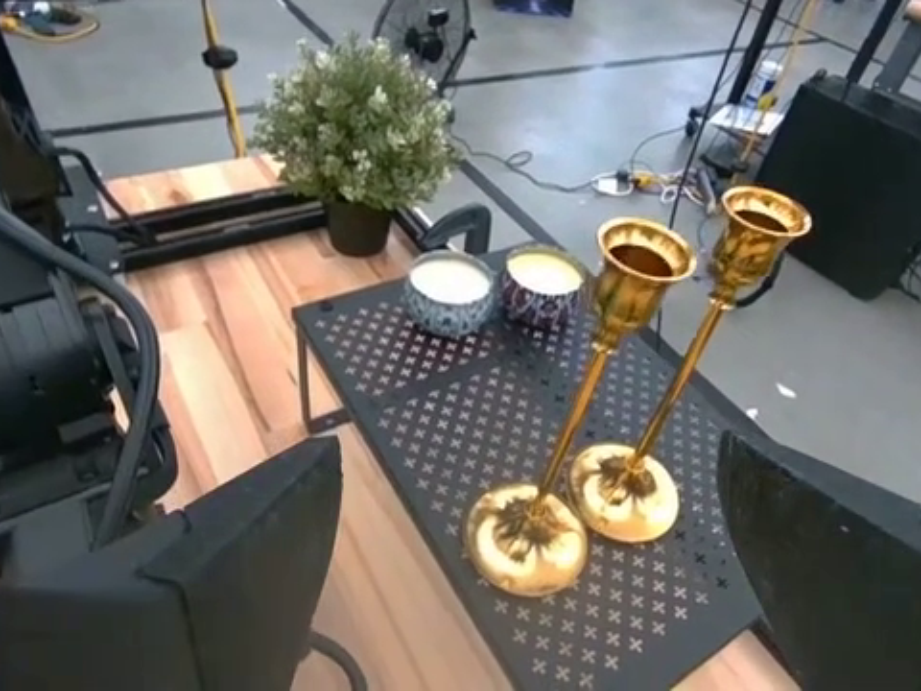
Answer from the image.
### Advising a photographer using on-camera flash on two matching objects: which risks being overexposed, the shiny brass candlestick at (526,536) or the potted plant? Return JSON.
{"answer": "the shiny brass candlestick"}

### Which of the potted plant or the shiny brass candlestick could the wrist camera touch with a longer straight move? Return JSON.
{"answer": "the potted plant"}

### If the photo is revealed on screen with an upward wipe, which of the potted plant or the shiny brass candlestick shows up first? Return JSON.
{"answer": "the shiny brass candlestick"}

